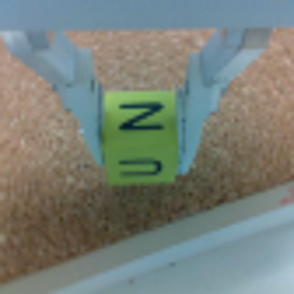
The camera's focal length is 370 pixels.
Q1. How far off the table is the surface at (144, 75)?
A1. 0.000 m.

